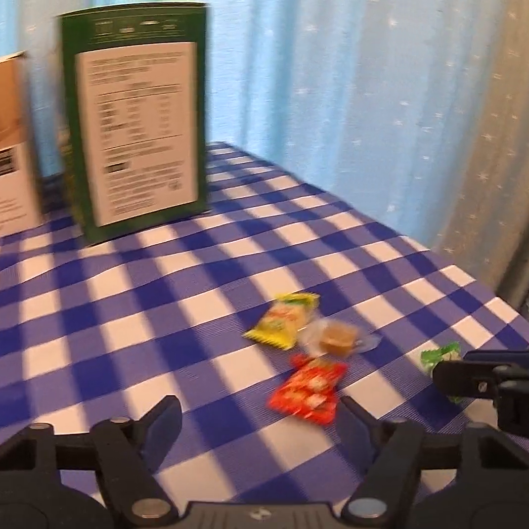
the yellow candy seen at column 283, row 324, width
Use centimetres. Approx. 2.7 centimetres
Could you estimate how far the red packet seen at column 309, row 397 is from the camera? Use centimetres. Approx. 18.5 centimetres
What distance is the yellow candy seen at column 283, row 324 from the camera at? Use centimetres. Approx. 23.0 centimetres
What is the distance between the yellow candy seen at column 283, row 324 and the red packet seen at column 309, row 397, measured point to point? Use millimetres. Approx. 59 millimetres
